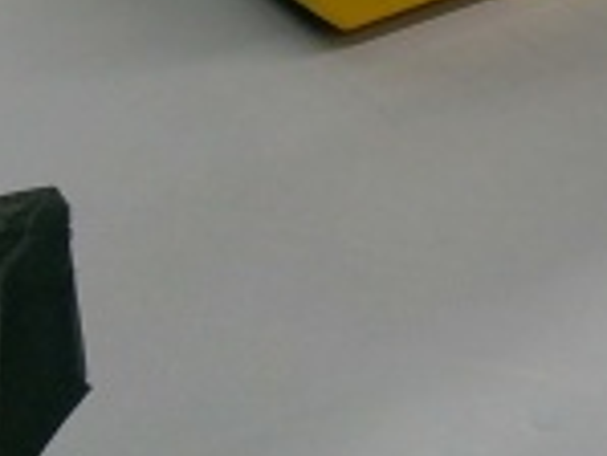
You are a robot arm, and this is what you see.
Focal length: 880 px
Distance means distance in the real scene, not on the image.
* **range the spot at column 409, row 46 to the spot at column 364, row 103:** 0.036 m
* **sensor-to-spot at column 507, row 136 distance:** 0.247 m
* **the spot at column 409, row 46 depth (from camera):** 0.289 m
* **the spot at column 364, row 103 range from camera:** 0.266 m
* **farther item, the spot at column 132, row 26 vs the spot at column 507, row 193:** the spot at column 132, row 26
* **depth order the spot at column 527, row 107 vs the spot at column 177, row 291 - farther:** the spot at column 527, row 107
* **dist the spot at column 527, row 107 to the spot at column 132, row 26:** 0.146 m
